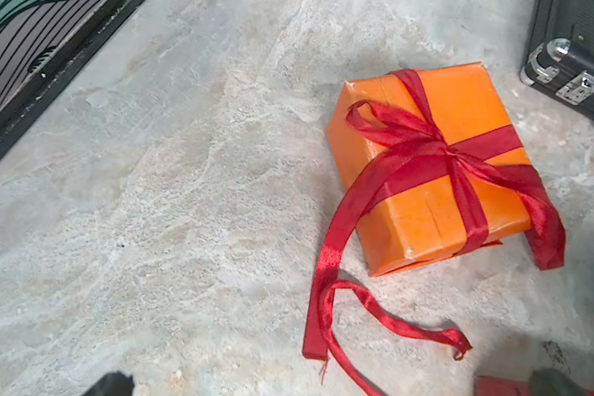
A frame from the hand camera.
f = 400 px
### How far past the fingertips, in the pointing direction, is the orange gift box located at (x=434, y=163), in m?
0.200 m

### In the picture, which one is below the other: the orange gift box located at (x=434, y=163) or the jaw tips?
The jaw tips

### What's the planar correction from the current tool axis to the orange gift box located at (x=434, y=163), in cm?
Right: 7.8 cm; down: 5.0 cm

